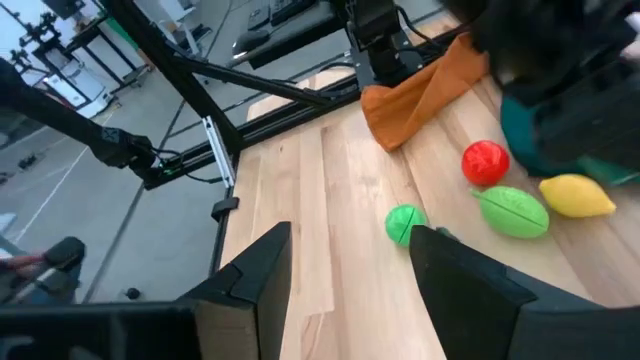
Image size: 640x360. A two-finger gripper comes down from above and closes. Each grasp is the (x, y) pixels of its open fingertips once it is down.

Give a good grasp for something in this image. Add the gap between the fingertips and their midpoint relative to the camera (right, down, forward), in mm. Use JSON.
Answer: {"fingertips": [[474, 217], [555, 221]], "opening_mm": 78, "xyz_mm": [217, 40, 356]}

